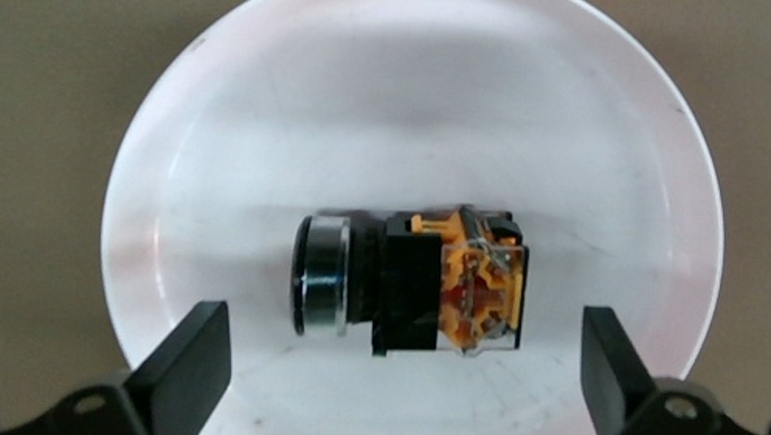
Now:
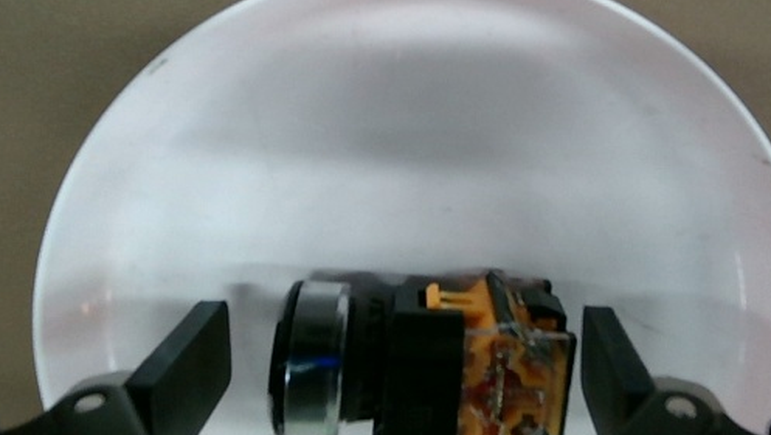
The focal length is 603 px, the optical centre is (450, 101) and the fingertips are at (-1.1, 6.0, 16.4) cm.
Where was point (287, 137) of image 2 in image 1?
[299, 102]
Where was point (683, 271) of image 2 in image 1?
[620, 200]
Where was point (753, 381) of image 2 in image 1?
[674, 283]
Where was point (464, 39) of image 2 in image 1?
[441, 19]
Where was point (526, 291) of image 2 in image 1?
[492, 219]
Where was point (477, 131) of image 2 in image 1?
[452, 94]
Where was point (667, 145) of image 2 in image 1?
[607, 102]
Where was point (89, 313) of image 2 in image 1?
[142, 249]
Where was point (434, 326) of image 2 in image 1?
[418, 244]
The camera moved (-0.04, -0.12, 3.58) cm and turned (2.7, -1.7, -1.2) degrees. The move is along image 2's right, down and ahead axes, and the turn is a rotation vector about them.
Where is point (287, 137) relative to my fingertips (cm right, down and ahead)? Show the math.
Match in image 1: (299, 102)
Lens distortion: small
With the camera's turn undone = (299, 102) rotated by (-2.7, 1.7, 1.2) degrees = (317, 127)
Shift in x = 317 - 287 = 30 px
Pixels from centre = 317 - 450 = -133 px
Depth = (focal length * move right - pixels from centre * move ahead) / shift = (603 * (-0.04) - (-133) * 3.58) / 30 = (-24.12 - (-476.14)) / 30 = 452.02 / 30 = 15.1 cm
Right of the camera = (x - centre x) * depth / focal length = (287 - 450) * 15.1 / 603 = -4.1 cm
Down from the camera = (y - centre y) * depth / focal length = (137 - 101) * 15.1 / 603 = 0.9 cm
From the fingertips = (right, down, depth) - fingertips = (-4.1, 0.9, 15.1) - (-1.1, 6.0, 16.4) = (-3.0, -5.1, -1.3) cm
Would the fingertips close on that exact spot? no
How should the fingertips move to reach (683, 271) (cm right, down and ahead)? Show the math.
Match in image 1: (620, 200)
Lens distortion: small
With the camera's turn undone = (620, 200) rotated by (-2.7, 1.7, 1.2) degrees = (639, 234)
Shift in x = 639 - 683 = -44 px
Pixels from centre = 639 - 450 = 189 px
Depth = (focal length * move right - pixels from centre * move ahead) / shift = (603 * (-0.04) - 189 * 3.58) / (-44) = (-24.12 - 676.62) / (-44) = -700.74 / (-44) = 15.9 cm
Right of the camera = (x - centre x) * depth / focal length = (683 - 450) * 15.9 / 603 = 6.1 cm
Down from the camera = (y - centre y) * depth / focal length = (271 - 101) * 15.9 / 603 = 4.5 cm
From the fingertips = (right, down, depth) - fingertips = (6.1, 4.5, 15.9) - (-1.1, 6.0, 16.4) = (7.2, -1.5, -0.5) cm
Would the fingertips close on that exact spot? no
